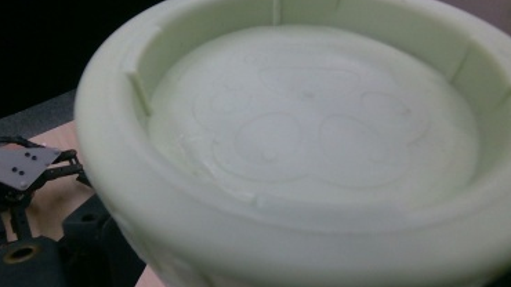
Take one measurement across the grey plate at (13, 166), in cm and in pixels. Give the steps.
Real size ≈ 4.5 cm
Edge pixels: (17, 148), (17, 189)
Size in the image = 189 - 148 = 41 px
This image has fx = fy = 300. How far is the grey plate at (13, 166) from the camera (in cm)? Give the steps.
Depth = focal length · real size / size in the image = 300 · 4.5 / 41 = 32.9 cm
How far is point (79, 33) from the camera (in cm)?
122.6
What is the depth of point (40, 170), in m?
0.336
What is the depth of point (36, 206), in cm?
42.9
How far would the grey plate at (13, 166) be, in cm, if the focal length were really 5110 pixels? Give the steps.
Depth = focal length · real size / size in the image = 5110 · 4.5 / 41 = 560.9 cm
